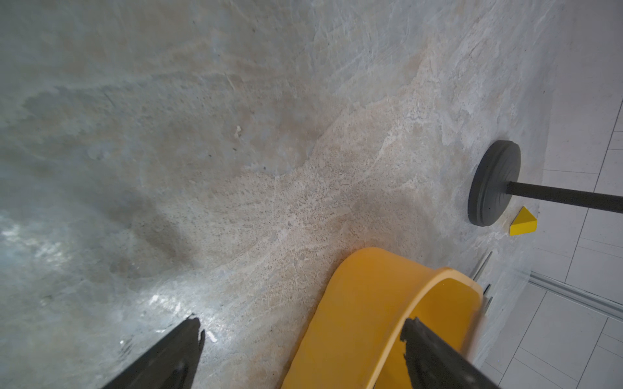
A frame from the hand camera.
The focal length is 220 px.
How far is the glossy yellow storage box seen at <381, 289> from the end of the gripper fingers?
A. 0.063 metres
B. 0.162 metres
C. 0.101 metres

A

